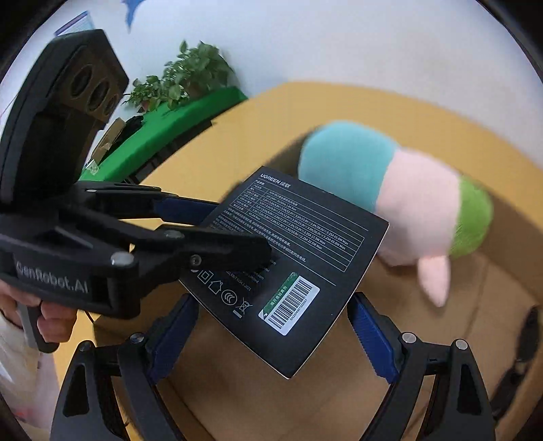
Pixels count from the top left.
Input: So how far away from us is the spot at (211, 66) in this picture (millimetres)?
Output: about 699 mm
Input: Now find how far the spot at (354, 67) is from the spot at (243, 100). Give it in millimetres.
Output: about 633 mm
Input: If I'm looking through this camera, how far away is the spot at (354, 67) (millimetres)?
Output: about 462 mm
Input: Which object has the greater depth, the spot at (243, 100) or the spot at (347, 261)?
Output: the spot at (243, 100)
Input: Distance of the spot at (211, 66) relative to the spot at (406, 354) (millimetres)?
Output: about 1094 mm
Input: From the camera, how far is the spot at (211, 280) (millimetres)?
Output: about 111 mm
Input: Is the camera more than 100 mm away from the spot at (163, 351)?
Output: no
